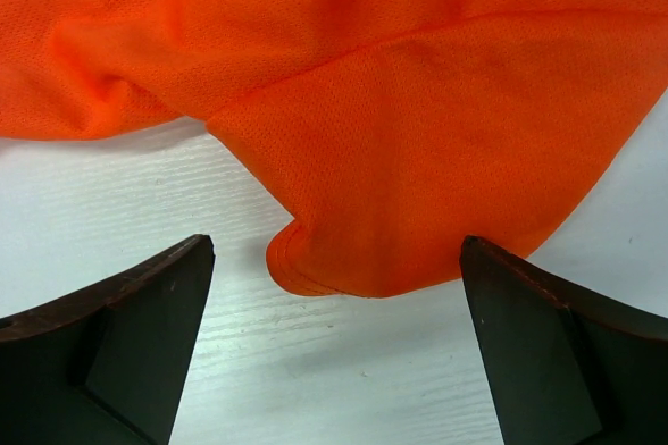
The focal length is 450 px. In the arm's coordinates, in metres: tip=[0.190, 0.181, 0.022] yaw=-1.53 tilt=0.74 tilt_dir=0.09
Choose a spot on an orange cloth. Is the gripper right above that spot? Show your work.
Orange cloth: pixel (427, 78)
Where the gripper would land: (334, 246)
Offset right in the image: about 0.030 m
Offset up in the image: about 0.055 m
Image right, in the arm's axes = (cos(yaw), sin(yaw)) = (cos(-1.53), sin(-1.53)) = (0.041, -0.999)
Image up, in the arm's axes = (-sin(yaw), cos(yaw)) = (0.999, 0.041)
Move = offset right * image right + offset up * image up = 0.030 * (0.041, -0.999) + 0.055 * (0.999, 0.041) = (0.056, -0.028) m
New position = tip + move = (0.190, 0.181) + (0.056, -0.028) = (0.246, 0.153) m
Length of the move = sqrt(0.056^2 + (-0.028)^2) = 0.063 m
Lined up (within 0.02 m)? 0.063 >= 0.02, so no
